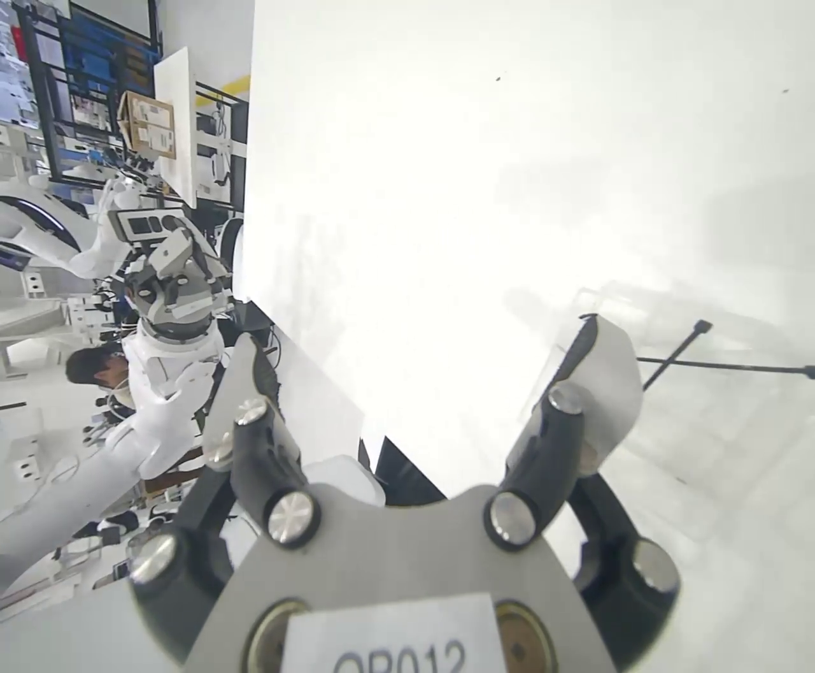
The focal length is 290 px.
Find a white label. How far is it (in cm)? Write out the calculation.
Location: (437, 634)
Edge pixels: (287, 633), (498, 633)
Size in pixels = 498 - 287 = 211 px
Actual size ≈ 3.2 cm
Distance from the camera = focal length · actual size / size in pixels = 290 · 3.2 / 211 = 4.4 cm
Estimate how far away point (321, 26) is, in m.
0.364
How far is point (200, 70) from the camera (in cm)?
277.4
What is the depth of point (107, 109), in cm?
317.7
